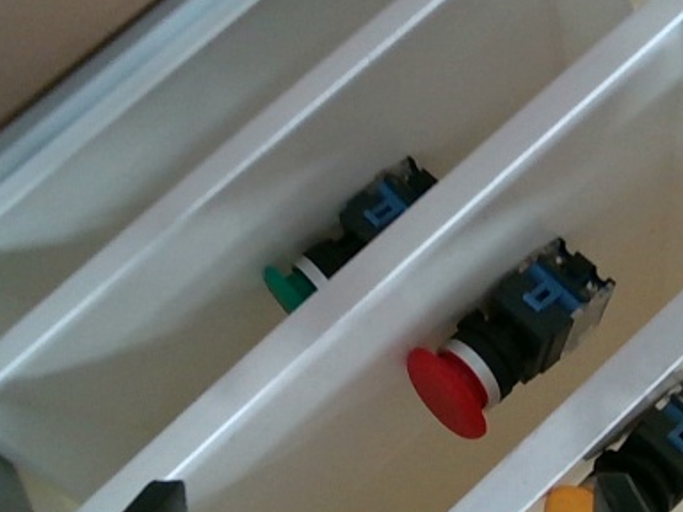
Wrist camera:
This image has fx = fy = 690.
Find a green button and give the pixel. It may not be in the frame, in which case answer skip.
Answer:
x=290, y=287
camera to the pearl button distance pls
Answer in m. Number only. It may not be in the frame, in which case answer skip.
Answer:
skip
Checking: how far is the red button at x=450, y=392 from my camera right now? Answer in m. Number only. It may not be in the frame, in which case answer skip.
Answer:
0.236
